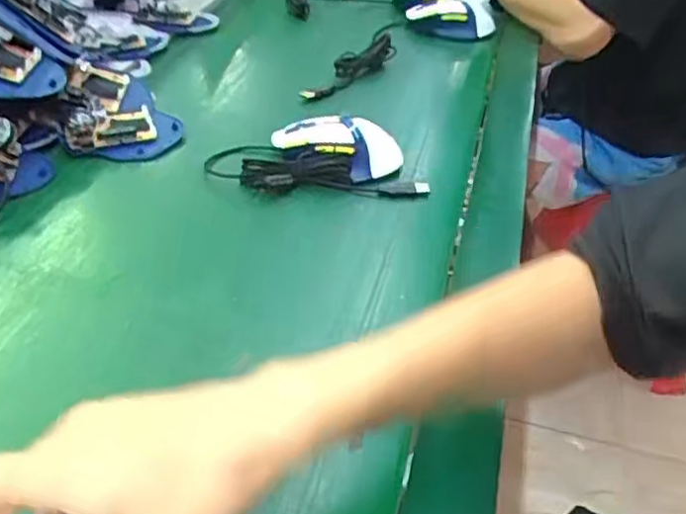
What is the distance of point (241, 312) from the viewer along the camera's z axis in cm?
47.0

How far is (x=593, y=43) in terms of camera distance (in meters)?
0.931

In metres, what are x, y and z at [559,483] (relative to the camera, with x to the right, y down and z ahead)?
(0.417, 0.437, 1.276)

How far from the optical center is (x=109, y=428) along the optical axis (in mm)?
284

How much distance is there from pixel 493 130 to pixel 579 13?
311 millimetres

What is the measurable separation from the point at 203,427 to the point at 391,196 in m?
0.353

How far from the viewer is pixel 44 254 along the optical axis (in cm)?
50.8

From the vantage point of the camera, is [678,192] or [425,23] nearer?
[678,192]

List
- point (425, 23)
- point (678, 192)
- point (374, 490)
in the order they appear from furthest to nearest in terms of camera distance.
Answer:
1. point (425, 23)
2. point (374, 490)
3. point (678, 192)

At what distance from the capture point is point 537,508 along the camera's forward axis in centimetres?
119.2

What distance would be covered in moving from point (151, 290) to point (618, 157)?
34.79 inches

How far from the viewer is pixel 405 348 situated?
0.320 metres

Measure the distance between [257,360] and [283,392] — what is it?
0.158 meters

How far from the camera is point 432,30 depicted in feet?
3.038

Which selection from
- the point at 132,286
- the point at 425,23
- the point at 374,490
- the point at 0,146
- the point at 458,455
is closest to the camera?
the point at 458,455

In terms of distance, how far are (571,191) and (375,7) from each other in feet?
1.627

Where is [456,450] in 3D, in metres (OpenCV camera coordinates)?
(0.065, 0.111, 0.380)

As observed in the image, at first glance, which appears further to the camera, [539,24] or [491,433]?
[539,24]

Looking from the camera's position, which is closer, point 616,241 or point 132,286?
point 616,241

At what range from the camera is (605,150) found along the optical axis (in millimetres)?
1101

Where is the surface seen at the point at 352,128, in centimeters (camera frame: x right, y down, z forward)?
(0.9, -11.7, 60.5)

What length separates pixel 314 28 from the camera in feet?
3.288

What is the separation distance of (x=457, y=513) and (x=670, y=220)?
0.192 metres
